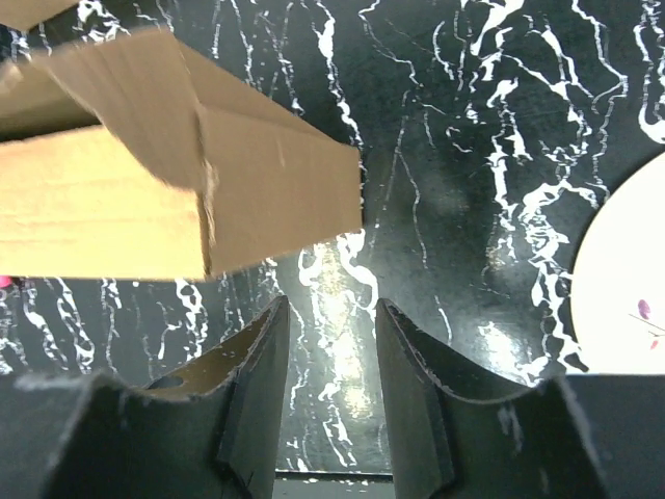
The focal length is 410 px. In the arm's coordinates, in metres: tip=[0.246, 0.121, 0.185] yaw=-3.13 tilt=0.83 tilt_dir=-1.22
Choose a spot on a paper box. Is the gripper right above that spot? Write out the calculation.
Paper box: at (200, 181)
Going straight down, the gripper lands at: (412, 256)
Gap right in the picture ≈ -0.040 m
Gap up in the picture ≈ 0.045 m
Picture right, in the arm's axes = (cos(yaw), sin(yaw)) = (cos(-3.13), sin(-3.13)) = (-1.000, -0.012)
Picture up, in the arm's axes = (-sin(yaw), cos(yaw)) = (0.012, -1.000)
Move = gap right · picture right + gap up · picture up = -0.040 · (-1.000, -0.012) + 0.045 · (0.012, -1.000) = (0.041, -0.045) m
Target = tip + move = (0.246, 0.121) + (0.041, -0.045) = (0.287, 0.076) m
Length of the move = √(0.041² + (-0.045)²) = 0.061 m
Lined up (within 0.02 m)? 0.061 ≥ 0.02, so no
